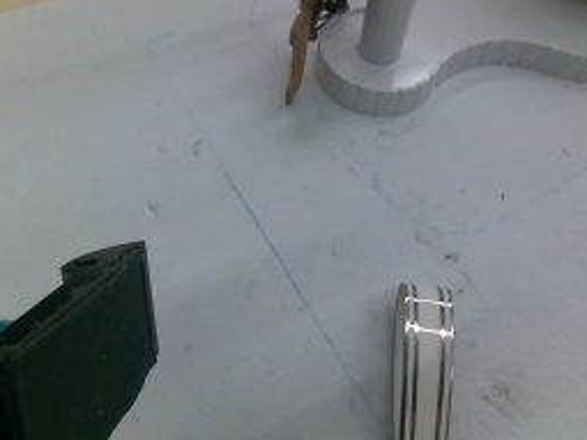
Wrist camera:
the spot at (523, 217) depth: 208 mm.
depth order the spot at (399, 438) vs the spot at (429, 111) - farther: The spot at (429, 111).
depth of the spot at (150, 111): 230 mm.
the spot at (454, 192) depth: 213 mm.
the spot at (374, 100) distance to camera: 226 mm.
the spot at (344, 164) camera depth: 219 mm.
